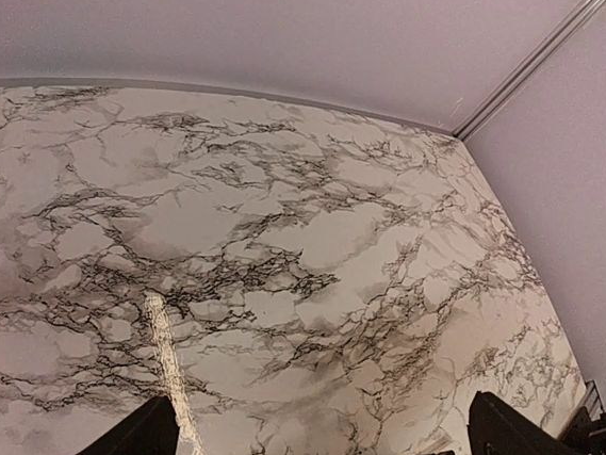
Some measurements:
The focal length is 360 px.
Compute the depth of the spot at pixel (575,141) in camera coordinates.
Roughly 642 mm
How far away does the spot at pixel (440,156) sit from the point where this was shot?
Roughly 745 mm
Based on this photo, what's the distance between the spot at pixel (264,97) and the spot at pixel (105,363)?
Roughly 461 mm
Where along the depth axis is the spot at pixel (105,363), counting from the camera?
Roughly 265 mm
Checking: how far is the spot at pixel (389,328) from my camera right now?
Roughly 424 mm
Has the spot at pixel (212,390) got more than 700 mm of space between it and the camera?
No
